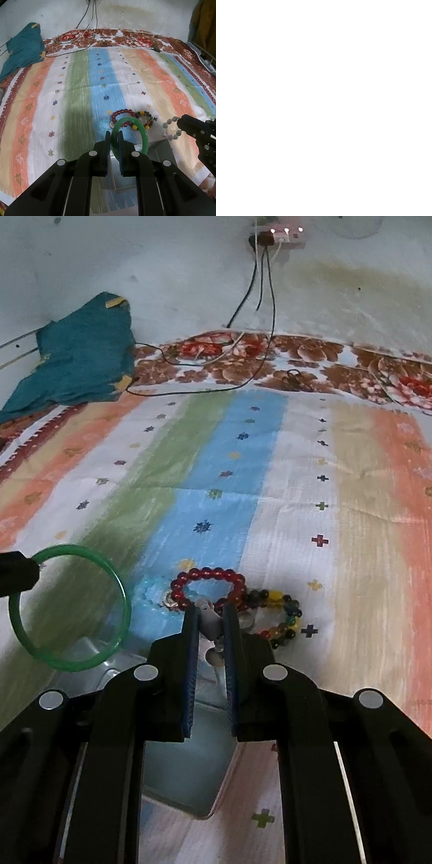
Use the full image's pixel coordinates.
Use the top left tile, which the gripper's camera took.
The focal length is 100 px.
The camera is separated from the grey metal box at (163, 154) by 8.2in.
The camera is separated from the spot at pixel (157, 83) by 16.3in.
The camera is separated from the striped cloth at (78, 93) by 14.4in.
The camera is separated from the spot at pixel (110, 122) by 11.7in.
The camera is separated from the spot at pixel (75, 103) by 13.2in.
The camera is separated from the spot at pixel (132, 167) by 2.6in.
